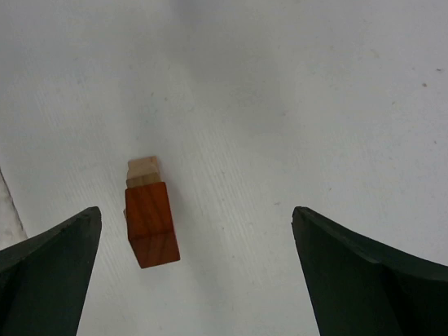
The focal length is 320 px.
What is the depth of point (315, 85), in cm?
36.7
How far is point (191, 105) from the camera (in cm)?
34.9
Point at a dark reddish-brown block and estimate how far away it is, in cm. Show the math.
Position in the image: (151, 237)
Endpoints: (142, 186), (157, 264)
Span in pixels = √((157 - 142)² + (264 - 186)²) = 79 px
Physical span ≈ 5.3 cm
Distance from the camera = focal length · physical span / span in pixels = 320 · 5.3 / 79 = 21.5 cm
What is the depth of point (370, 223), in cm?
37.7
